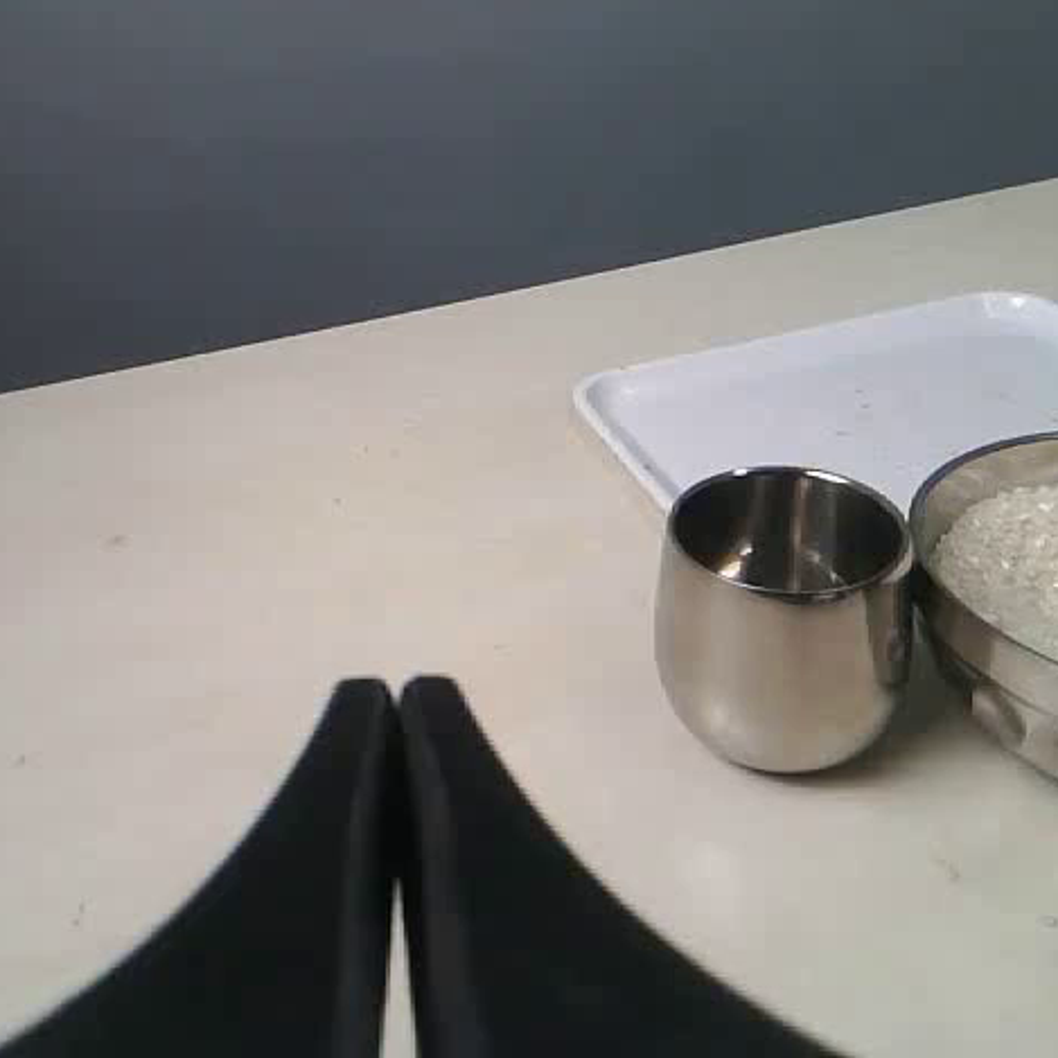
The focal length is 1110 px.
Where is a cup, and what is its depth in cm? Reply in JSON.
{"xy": [786, 619], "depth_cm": 32.4}
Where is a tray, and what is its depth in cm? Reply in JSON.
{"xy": [840, 395], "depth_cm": 57.3}
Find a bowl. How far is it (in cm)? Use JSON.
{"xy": [1020, 675], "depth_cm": 32.1}
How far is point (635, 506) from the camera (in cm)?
50.9
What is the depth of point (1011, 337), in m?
0.605
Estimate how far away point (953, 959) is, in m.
0.300
